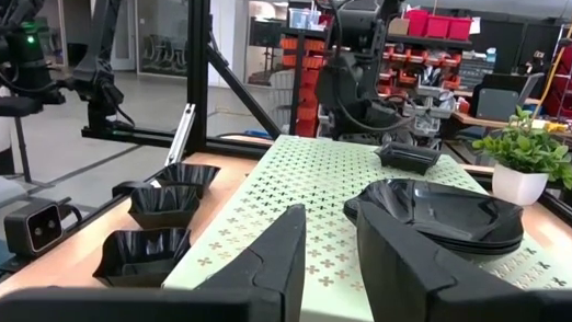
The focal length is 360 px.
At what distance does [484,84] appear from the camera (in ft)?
7.240

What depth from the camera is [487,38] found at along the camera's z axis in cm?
360.4

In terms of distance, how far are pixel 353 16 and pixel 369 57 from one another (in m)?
0.068

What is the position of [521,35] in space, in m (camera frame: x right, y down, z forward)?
(2.412, -1.287, 3.531)

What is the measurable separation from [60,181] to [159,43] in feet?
9.032

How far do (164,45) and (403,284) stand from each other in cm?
529.7

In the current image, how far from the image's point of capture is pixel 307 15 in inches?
115.92

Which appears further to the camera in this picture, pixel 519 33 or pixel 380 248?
pixel 519 33

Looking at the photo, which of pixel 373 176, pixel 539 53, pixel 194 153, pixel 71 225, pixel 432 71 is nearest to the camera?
pixel 373 176

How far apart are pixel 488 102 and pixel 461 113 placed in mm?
173

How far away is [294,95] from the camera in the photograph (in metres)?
2.769

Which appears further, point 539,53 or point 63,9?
point 63,9

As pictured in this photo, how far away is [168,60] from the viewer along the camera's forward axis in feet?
15.969

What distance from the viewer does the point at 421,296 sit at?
0.203 ft

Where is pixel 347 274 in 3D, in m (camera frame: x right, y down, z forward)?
(0.033, 0.061, 0.191)

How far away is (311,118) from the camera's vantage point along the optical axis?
2786 millimetres

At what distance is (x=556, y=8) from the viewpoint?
3.870 m

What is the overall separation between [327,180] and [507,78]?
236.4cm

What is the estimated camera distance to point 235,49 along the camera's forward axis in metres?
4.939

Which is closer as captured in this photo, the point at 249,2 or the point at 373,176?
the point at 373,176

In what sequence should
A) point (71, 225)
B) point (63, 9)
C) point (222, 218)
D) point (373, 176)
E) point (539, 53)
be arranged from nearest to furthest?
1. point (222, 218)
2. point (373, 176)
3. point (71, 225)
4. point (539, 53)
5. point (63, 9)

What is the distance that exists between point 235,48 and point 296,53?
2.445m

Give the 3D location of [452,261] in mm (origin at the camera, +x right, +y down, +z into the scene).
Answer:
(32, 19, 68)
